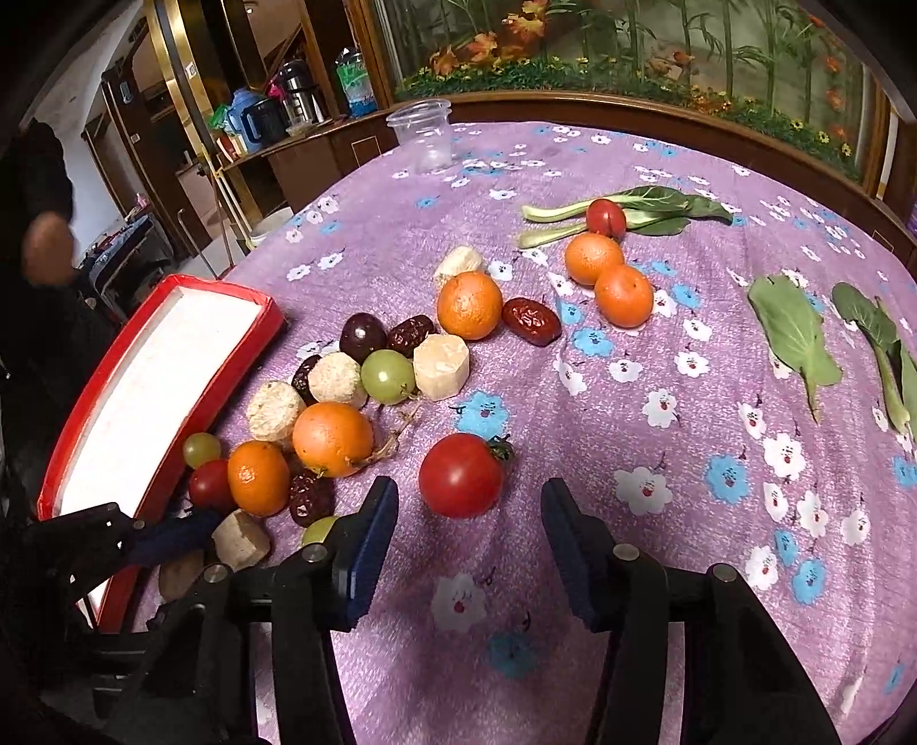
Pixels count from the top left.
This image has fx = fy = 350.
Q1. Suppose another picture is butted against this photo's right edge. Is the red-rimmed white tray at (189, 345) nearer that shared border than the opposite edge?
A1. No.

Q2. If this image loads line by line from the top down, which of the smaller red tomato at (606, 218) or the large red tomato at (459, 479) appears on screen first?
A2. The smaller red tomato.

Q3. Which way would a fan aimed from the large red tomato at (459, 479) at the smaller red tomato at (606, 218) push the air, right or left as seen by the camera?
A3. Right.

Q4. If every pixel's y is replaced by the image height minus y, which side of the smaller red tomato at (606, 218) does the large red tomato at (459, 479) land on, right or left?
A4. Left.

Q5. If a banner gradually covered the image from the bottom up, which of the smaller red tomato at (606, 218) or the large red tomato at (459, 479) would be hidden first?
A5. The large red tomato.

